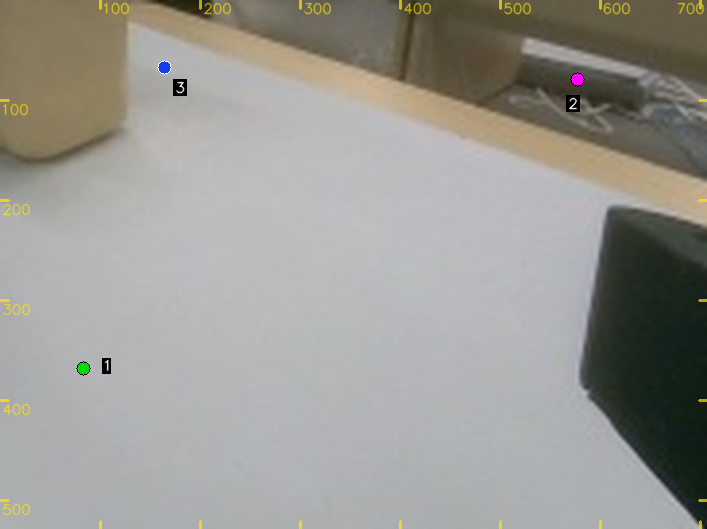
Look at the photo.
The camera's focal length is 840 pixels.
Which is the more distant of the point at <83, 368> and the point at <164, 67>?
point at <164, 67>
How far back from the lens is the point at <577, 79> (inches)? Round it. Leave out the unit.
93
